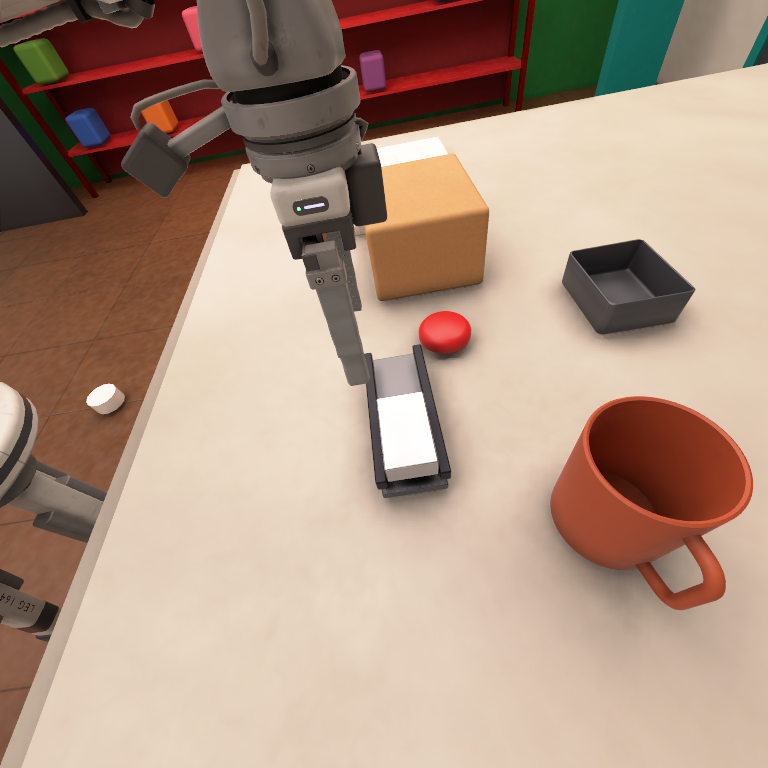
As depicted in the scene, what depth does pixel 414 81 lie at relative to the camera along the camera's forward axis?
3.056 m

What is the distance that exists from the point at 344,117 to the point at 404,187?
448 millimetres

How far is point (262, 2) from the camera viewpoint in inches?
5.32

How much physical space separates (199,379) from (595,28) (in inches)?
175.98

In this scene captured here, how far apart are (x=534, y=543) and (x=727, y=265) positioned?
550 mm

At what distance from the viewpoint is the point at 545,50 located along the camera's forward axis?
319.9cm

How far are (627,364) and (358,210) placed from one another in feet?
1.389

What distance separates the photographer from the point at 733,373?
1.464 ft

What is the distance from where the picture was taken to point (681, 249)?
0.603 metres

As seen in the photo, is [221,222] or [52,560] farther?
[52,560]

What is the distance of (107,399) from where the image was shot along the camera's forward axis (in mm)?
1575

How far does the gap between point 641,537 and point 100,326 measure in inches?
100.61

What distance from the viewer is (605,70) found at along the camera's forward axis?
9.011ft

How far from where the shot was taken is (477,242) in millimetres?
552

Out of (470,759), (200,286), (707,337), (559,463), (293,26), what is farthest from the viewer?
(200,286)

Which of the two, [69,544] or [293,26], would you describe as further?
[69,544]

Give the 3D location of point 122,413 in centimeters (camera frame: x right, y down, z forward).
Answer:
(-115.0, 13.0, 161.5)

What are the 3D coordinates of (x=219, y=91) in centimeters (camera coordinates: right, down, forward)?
(-141.1, -250.9, 315.0)

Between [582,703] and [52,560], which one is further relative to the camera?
[52,560]

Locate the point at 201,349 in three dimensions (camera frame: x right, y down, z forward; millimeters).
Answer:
(-302, -57, 607)

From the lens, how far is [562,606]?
32.4cm

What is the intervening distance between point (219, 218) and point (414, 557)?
3.076ft

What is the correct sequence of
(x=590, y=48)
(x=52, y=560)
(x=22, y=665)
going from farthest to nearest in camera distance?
(x=590, y=48), (x=52, y=560), (x=22, y=665)
